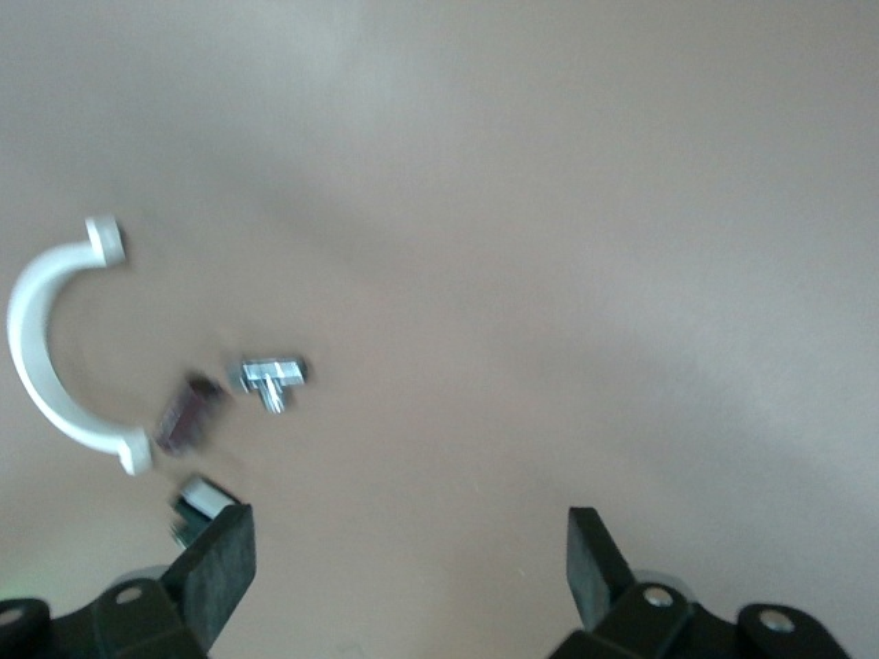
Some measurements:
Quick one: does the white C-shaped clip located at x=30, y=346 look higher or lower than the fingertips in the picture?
Higher.

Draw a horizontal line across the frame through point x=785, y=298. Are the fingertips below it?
Yes.

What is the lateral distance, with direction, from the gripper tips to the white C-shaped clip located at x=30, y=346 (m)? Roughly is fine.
Left by 0.33 meters.

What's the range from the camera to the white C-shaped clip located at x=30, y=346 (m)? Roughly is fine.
0.43 meters.

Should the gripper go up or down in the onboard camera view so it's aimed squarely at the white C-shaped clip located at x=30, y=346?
Up.

